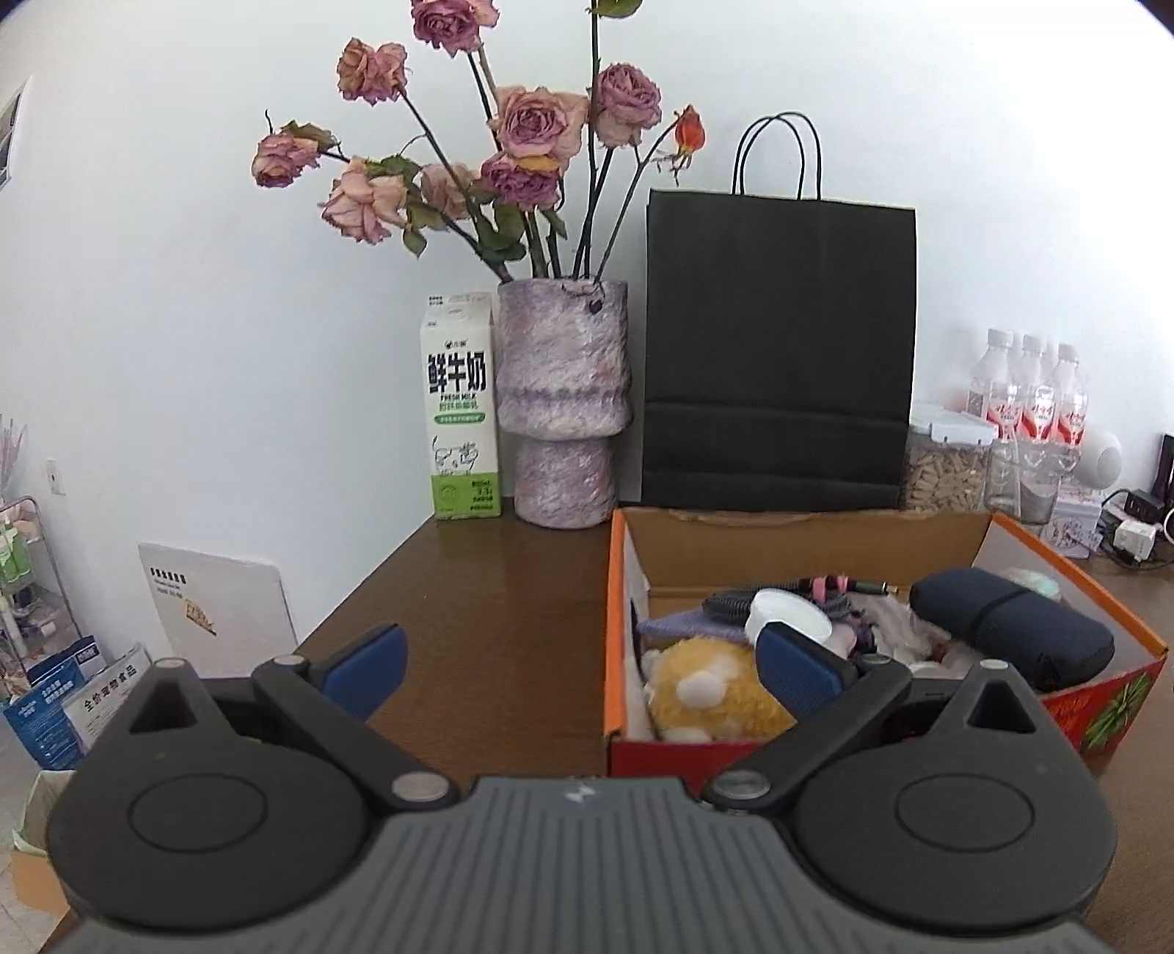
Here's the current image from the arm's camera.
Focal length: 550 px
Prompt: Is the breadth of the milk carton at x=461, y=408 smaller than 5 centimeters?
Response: No

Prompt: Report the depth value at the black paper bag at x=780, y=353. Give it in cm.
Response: 46 centimeters

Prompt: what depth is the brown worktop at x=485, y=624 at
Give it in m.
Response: 0.38 meters

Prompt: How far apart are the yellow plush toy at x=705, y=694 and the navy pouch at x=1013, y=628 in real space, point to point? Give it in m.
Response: 0.17 meters

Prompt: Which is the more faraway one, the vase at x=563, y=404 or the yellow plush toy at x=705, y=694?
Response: The vase

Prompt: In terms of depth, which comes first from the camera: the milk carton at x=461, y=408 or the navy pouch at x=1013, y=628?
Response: The navy pouch

